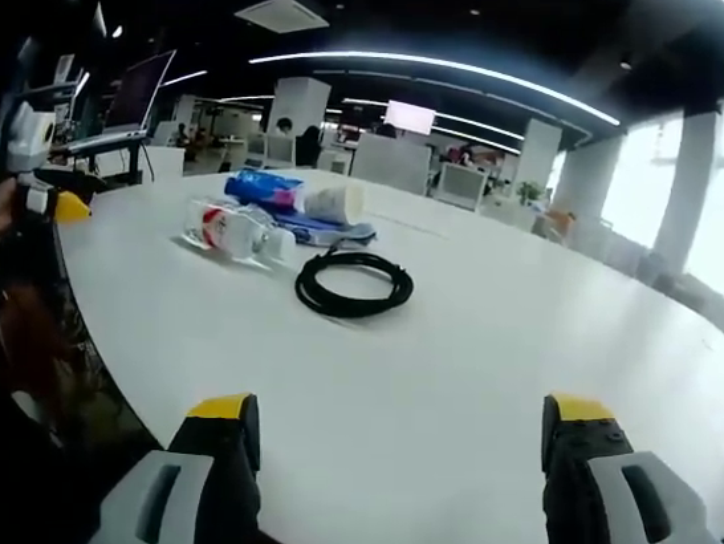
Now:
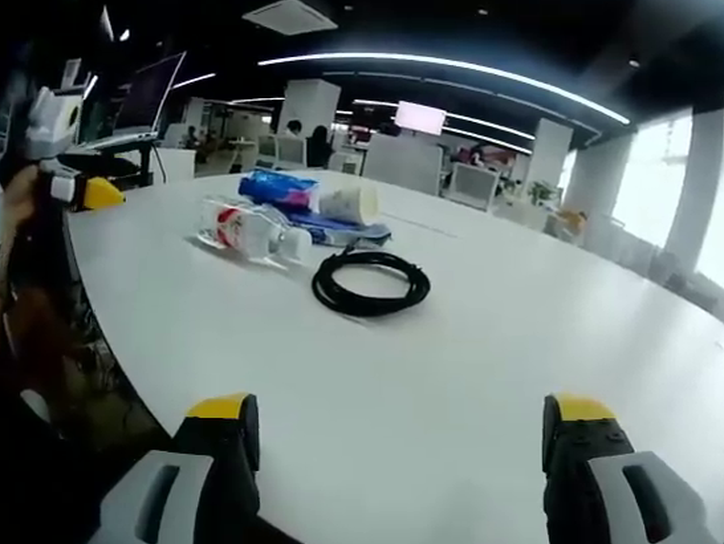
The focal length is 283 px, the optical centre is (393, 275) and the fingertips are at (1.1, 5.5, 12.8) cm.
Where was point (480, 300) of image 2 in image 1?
[466, 301]
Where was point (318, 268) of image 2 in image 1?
[302, 269]
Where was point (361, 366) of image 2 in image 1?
[345, 368]
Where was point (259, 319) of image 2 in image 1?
[242, 320]
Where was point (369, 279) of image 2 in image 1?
[353, 280]
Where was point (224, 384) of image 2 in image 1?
[212, 384]
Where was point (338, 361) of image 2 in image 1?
[322, 363]
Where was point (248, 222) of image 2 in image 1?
[232, 222]
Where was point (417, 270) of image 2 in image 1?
[400, 271]
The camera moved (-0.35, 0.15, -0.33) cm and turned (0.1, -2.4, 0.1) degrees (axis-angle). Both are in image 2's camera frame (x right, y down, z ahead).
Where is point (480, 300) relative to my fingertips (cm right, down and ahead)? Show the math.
Match in image 1: (466, 301)
Lens distortion: small
Corrected for the turn = (466, 301) rotated by (-0.1, 2.4, -0.1) degrees = (479, 302)
Disparity in y = 302 − 300 = 2 px, too small to triangulate
Depth by eye ≈ 33.2 cm
Right of the camera ≈ 10.6 cm
Down from the camera ≈ 3.0 cm
From the fingertips = (right, down, depth) − fingertips = (10.6, 3.0, 33.2) − (1.1, 5.5, 12.8) = (9.5, -2.5, 20.4) cm
Between the fingers? no
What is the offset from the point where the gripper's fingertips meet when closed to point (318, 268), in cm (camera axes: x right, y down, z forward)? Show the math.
Match in image 1: (302, 269)
Lens distortion: small
Corrected for the turn = (302, 269) rotated by (-0.1, 2.4, -0.1) degrees = (315, 270)
Disparity in x = 315 − 318 = -3 px, too small to triangulate
Depth by eye ≈ 28.9 cm
Right of the camera ≈ -7.8 cm
Down from the camera ≈ -0.8 cm
From the fingertips = (right, down, depth) − fingertips = (-7.8, -0.8, 28.9) − (1.1, 5.5, 12.8) = (-8.9, -6.3, 16.1) cm
Between the fingers? no
